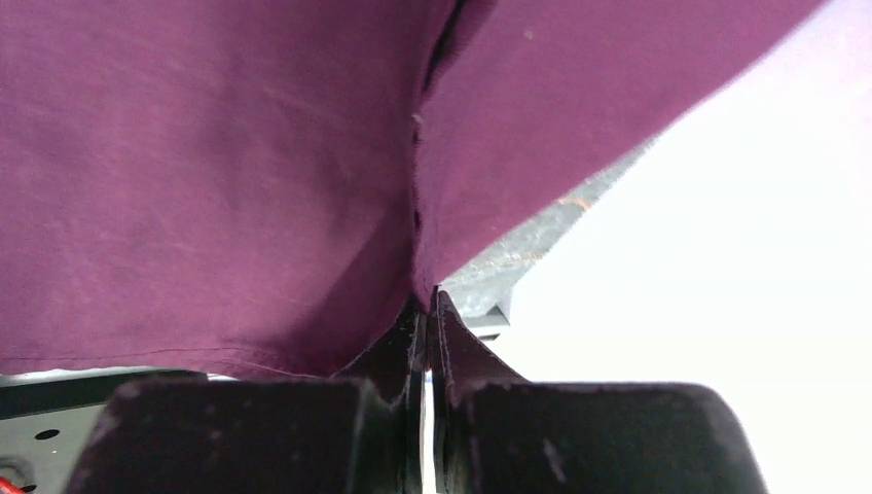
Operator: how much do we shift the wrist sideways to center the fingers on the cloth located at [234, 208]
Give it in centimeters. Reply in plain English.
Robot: Laterally, the cloth located at [234, 208] lies away from the gripper tips by 5.4 centimeters to the left.
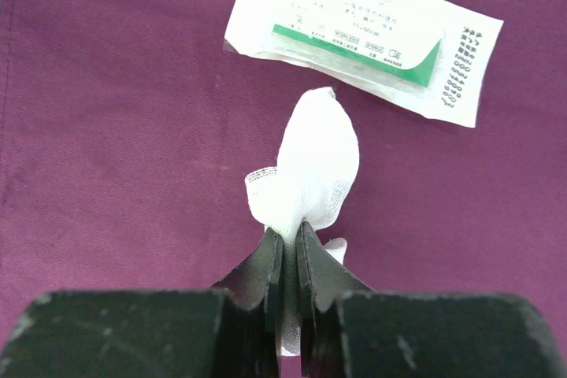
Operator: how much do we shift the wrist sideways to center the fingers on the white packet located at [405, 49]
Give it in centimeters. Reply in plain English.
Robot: Laterally, the white packet located at [405, 49] lies away from the gripper tips by 5.5 centimeters to the right.
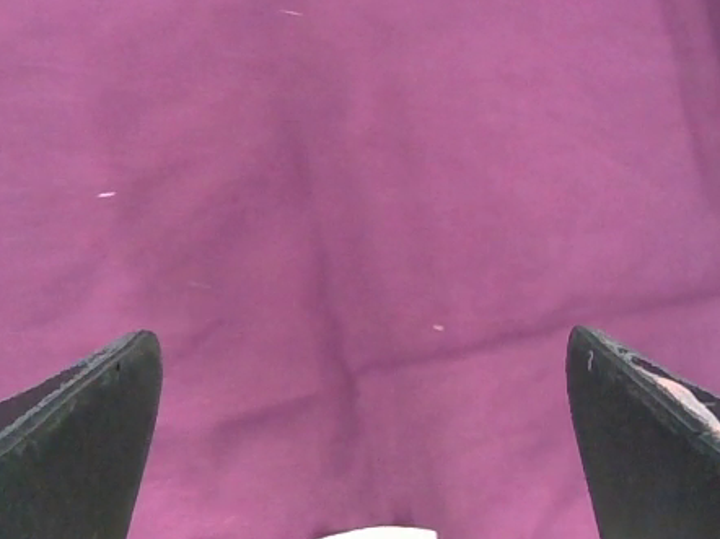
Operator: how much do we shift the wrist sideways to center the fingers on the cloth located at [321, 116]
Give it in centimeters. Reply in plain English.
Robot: Laterally, the cloth located at [321, 116] lies away from the gripper tips by 2.1 centimeters to the left.
